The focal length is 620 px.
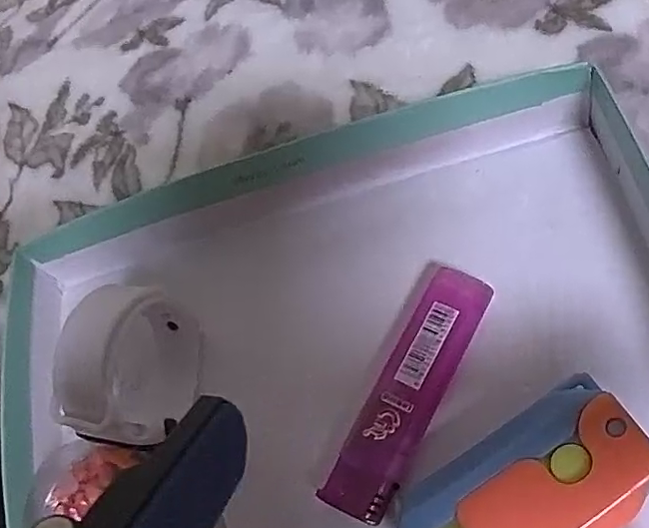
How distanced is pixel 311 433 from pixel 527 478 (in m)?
0.072

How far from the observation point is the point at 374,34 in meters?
0.255

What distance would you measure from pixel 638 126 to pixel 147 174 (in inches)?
7.97

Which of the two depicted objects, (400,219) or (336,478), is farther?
(400,219)

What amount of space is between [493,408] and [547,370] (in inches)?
0.78

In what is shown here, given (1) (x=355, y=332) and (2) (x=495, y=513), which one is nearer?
(2) (x=495, y=513)

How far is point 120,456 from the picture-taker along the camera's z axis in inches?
7.17

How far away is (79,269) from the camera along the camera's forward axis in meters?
0.244

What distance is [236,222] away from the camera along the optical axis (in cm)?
23.0

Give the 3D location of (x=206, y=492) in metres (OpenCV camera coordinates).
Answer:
(-0.022, 0.038, 0.099)

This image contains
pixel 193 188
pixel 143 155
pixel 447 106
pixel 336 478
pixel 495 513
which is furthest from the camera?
pixel 143 155

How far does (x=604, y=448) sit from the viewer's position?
139mm

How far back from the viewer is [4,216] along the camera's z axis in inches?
11.41

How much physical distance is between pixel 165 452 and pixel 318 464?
3.88 inches

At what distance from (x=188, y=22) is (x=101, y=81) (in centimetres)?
5.6

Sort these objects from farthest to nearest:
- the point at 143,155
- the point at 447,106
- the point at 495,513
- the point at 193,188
the point at 143,155 → the point at 193,188 → the point at 447,106 → the point at 495,513

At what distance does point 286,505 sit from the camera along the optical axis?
0.183 meters

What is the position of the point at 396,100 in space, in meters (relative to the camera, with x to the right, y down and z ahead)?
(0.027, -0.064, 0.235)

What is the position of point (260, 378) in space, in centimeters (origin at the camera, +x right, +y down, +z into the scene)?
(-2.2, 3.8, 20.3)

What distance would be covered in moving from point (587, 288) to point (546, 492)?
6.9 centimetres

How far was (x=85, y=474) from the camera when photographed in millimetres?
185

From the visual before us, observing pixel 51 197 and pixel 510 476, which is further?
pixel 51 197

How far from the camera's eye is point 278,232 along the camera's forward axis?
22.5 cm
